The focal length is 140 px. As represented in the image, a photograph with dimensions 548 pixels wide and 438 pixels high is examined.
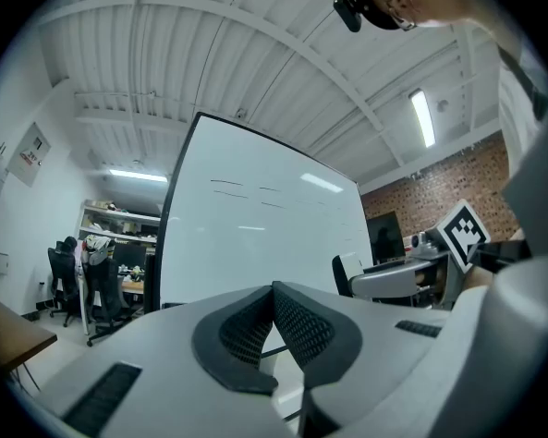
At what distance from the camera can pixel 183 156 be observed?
38.5cm

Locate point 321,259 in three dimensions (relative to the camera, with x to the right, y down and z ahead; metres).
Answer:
(0.206, 0.175, 0.580)

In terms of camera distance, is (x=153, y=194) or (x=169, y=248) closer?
(x=169, y=248)

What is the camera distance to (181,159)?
380 millimetres

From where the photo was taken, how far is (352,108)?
4.503 ft

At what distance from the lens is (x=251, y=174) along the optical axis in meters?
0.509

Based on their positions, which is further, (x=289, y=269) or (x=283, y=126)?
(x=283, y=126)

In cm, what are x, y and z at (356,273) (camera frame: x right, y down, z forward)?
(10.5, 7.0, 15.8)

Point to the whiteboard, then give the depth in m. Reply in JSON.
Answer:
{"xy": [251, 232], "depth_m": 0.445}

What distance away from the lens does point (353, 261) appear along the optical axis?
16.5 centimetres

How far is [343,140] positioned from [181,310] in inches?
98.51

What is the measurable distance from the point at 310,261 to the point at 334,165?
249.0 centimetres

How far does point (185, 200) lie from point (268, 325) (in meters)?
0.389

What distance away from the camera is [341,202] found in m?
0.806

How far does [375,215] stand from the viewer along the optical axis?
2.529 metres

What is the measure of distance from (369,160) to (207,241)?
2.889 meters

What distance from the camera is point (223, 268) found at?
367mm

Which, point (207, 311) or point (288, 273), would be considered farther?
point (288, 273)
